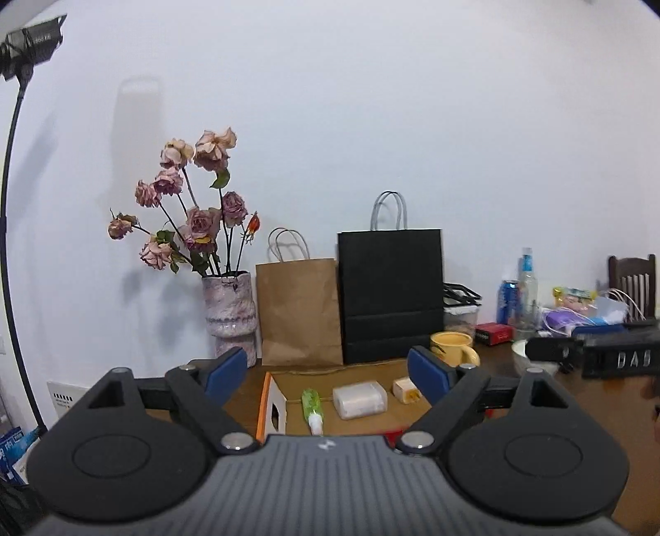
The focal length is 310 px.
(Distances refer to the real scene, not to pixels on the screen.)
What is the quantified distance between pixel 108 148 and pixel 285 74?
2.032 ft

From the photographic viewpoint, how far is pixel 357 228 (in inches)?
32.67

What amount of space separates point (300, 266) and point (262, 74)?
0.590m

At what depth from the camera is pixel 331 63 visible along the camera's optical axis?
0.785 metres

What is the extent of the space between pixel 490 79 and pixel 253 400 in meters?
1.184

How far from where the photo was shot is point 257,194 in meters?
0.807

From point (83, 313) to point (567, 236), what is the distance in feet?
5.661

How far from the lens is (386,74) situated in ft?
2.611

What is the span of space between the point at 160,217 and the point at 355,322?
2.049 feet

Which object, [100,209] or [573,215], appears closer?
[100,209]

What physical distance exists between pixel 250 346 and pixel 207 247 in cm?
27.7

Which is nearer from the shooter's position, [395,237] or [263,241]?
[395,237]

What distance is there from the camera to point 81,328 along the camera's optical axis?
799 mm

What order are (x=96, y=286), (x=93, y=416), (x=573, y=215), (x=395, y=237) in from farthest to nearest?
(x=573, y=215) → (x=96, y=286) → (x=395, y=237) → (x=93, y=416)

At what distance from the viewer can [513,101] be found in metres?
0.820

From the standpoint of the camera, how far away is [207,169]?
51.4 cm

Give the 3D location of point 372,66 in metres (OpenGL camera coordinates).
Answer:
(0.130, 0.617, -0.792)

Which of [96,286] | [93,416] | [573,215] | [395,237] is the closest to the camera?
[93,416]

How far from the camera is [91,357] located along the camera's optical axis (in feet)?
2.654

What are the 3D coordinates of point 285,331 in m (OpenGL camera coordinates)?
(-0.113, -0.162, -0.770)

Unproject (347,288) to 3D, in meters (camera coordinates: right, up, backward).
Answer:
(0.041, -0.047, -0.731)

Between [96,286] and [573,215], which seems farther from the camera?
[573,215]

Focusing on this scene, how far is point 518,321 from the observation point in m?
0.775
